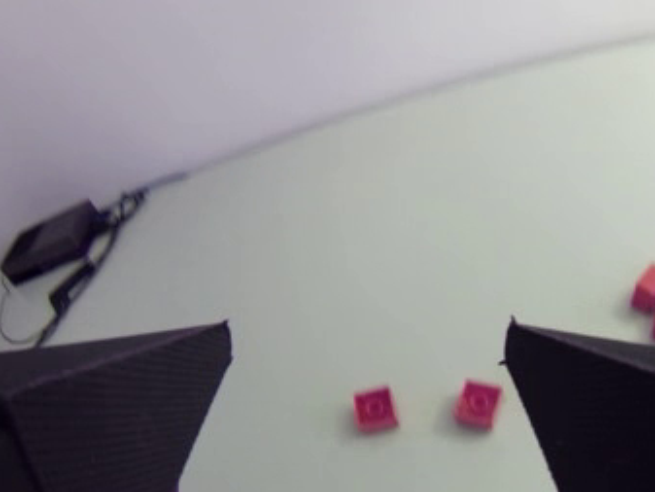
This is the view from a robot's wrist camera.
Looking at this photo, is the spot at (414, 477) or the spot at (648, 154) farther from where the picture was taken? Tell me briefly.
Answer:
It's the spot at (648, 154).
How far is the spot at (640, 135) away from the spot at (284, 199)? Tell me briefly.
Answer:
Approximately 20.4 in.
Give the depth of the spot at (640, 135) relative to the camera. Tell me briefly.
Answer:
Close to 18.8 in.
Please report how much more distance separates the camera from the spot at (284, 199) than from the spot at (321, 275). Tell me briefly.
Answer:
Depth difference is 5.3 in.
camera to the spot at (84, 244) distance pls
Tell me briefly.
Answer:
Roughly 28.9 in.
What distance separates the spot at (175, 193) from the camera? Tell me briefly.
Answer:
Roughly 30.5 in from the viewpoint.
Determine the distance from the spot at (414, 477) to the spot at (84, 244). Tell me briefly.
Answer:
Approximately 27.3 in.
